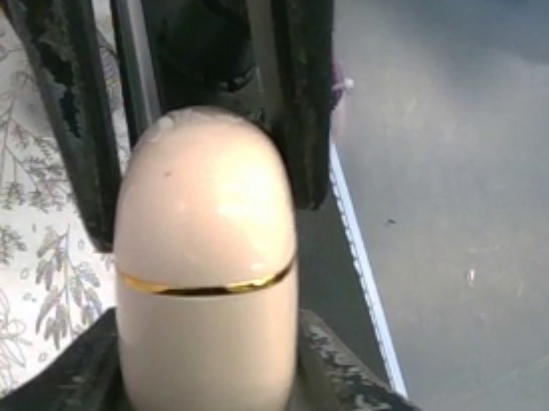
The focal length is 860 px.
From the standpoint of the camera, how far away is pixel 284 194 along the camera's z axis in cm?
10.9

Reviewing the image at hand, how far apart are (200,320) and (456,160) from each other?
21.52 inches

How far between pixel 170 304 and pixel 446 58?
61.7 cm

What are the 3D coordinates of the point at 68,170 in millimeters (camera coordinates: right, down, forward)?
(-27, -5, 113)

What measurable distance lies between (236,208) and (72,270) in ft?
1.235

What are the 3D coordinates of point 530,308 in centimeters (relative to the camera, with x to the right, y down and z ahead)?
(16.7, 6.8, 57.6)

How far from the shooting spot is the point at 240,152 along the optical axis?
0.105m

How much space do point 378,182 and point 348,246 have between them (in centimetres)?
6.3

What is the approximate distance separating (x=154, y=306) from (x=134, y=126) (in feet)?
1.453

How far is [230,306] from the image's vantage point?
0.322 feet

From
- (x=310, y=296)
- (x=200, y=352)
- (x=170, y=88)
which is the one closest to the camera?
(x=200, y=352)

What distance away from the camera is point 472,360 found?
533mm

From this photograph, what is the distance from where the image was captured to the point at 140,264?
9.9cm

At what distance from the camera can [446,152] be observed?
24.65 inches

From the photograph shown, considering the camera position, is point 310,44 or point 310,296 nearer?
point 310,44

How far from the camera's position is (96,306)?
0.455 metres

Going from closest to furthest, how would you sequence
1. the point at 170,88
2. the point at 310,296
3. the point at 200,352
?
the point at 200,352 < the point at 310,296 < the point at 170,88

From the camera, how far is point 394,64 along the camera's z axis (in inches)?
25.79

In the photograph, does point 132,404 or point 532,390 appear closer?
point 132,404

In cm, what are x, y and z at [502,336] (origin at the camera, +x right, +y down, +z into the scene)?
(14.3, 8.3, 55.3)

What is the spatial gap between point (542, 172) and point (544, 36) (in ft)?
0.524

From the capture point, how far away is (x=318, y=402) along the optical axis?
106 mm
